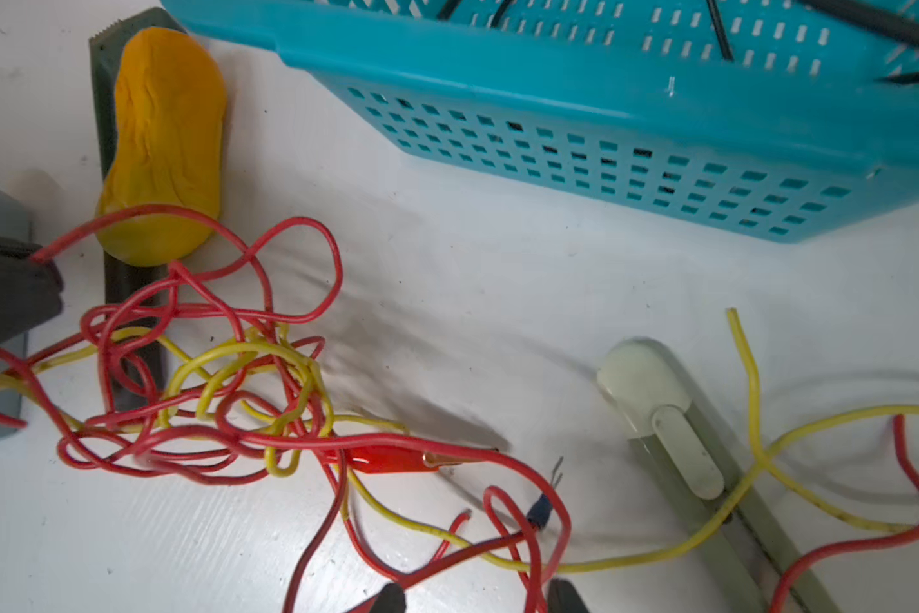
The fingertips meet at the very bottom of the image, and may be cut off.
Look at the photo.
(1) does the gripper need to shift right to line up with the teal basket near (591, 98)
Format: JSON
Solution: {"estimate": true}
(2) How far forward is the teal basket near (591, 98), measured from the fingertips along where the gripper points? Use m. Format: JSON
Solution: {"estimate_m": 0.043}
